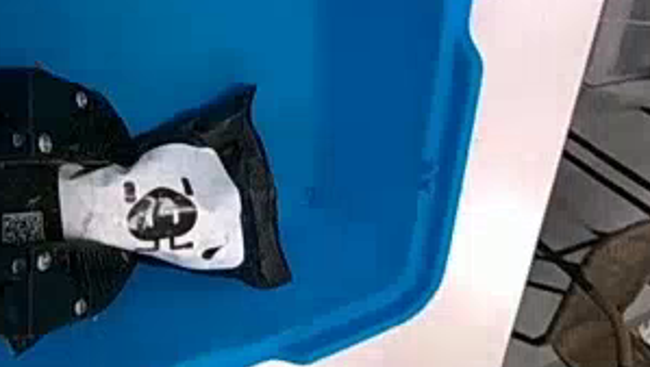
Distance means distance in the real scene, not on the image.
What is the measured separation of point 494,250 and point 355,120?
0.714 ft

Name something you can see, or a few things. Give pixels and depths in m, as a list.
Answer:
- white label (201, 205): 0.176 m

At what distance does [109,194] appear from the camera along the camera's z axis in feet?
0.527

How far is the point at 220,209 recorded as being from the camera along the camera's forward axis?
0.181 meters

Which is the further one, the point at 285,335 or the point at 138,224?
the point at 285,335

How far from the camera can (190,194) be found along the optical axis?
0.174 metres

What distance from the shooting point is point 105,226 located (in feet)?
0.526

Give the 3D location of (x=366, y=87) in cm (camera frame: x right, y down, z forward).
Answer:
(1.7, -4.1, 20.4)

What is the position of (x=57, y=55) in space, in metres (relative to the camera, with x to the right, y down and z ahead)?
(-0.097, -0.047, 0.164)

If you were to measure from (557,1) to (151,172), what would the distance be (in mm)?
263

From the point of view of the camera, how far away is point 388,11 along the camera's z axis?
0.604 ft

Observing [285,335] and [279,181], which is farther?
[279,181]

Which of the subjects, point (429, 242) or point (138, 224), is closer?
point (138, 224)

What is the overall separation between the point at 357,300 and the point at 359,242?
3.2cm

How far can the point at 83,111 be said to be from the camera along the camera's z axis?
144 mm

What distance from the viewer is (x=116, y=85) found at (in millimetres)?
179

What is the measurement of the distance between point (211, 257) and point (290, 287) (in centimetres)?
4.6

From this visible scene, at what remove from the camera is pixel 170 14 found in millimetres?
180
